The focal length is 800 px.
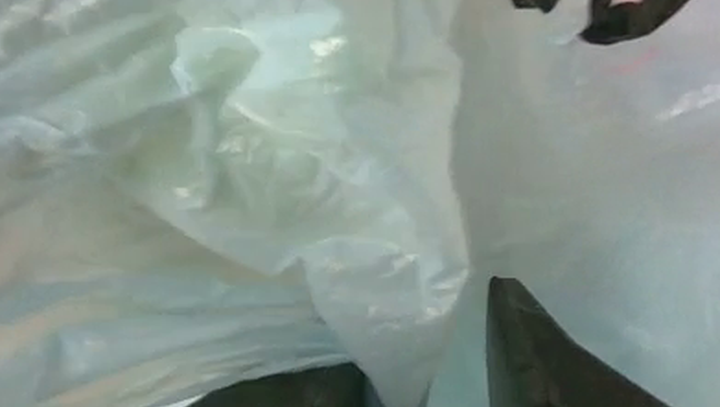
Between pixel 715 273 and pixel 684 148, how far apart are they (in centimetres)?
2.7

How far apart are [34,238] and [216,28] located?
6.4 centimetres

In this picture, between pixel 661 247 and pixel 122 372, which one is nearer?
pixel 661 247

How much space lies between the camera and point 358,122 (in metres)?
0.167

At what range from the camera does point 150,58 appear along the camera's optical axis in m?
0.176

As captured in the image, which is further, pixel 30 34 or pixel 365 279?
pixel 30 34

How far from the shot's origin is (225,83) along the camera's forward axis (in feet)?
0.569

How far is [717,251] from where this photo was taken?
0.517 feet

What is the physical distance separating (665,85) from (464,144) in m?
0.043

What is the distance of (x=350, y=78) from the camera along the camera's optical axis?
0.168 meters

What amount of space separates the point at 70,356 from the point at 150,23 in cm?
7.7

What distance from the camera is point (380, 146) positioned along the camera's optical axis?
167mm

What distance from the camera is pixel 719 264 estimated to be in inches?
6.21

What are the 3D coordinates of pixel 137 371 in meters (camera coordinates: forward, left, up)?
(0.183, 0.048, -0.037)

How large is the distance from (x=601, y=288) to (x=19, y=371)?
5.26 inches

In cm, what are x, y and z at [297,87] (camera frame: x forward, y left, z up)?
(17.0, 1.2, 2.4)

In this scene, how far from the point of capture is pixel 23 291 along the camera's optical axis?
192 millimetres

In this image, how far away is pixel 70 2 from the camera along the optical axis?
180 mm

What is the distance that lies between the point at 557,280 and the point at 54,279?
0.371 ft

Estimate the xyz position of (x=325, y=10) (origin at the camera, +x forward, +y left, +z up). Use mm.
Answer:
(168, 7, 40)
